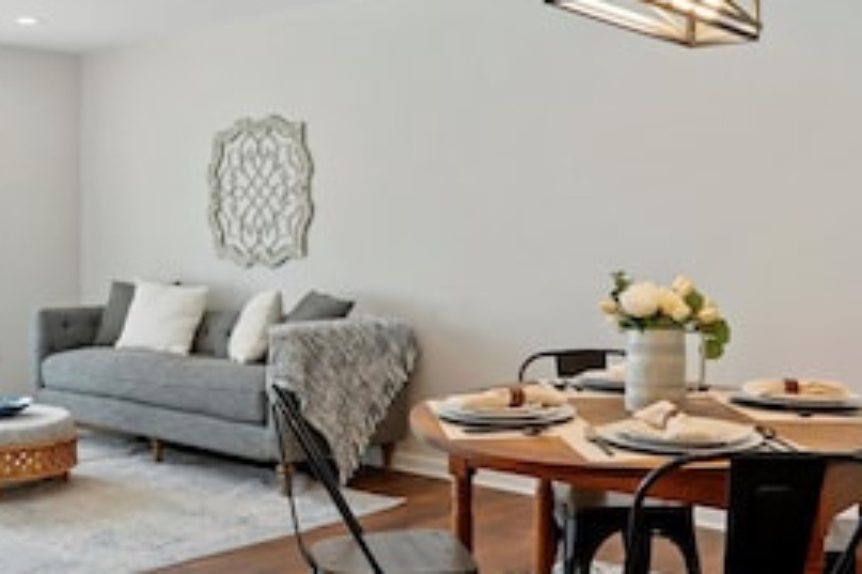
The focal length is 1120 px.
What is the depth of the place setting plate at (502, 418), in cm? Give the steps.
Opposite edges: (433, 412), (573, 416)
Real size ≈ 34.4 cm
Size in pixels = √((573 - 433)² + (416 - 412)²) = 140 px
Depth = focal length × real size / size in pixels = 1120 × 34.4 / 140 = 275.2 cm
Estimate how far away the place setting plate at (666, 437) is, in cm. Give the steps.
Opposite edges: (591, 435), (763, 443)
Real size ≈ 37.0 cm
Size in pixels = √((763 - 591)² + (443 - 435)²) = 172 px
Depth = focal length × real size / size in pixels = 1120 × 37.0 / 172 = 240.9 cm
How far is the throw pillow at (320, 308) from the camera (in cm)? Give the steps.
Opposite edges: (288, 311), (355, 306)
Real size ≈ 36.2 cm
Size in pixels = √((355 - 288)² + (311 - 306)²) = 67 px
Depth = focal length × real size / size in pixels = 1120 × 36.2 / 67 = 605.1 cm
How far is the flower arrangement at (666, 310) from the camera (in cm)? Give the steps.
Opposite edges: (608, 291), (731, 332)
Real size ≈ 34.1 cm
Size in pixels = √((731 - 608)² + (332 - 291)²) = 130 px
Depth = focal length × real size / size in pixels = 1120 × 34.1 / 130 = 293.8 cm
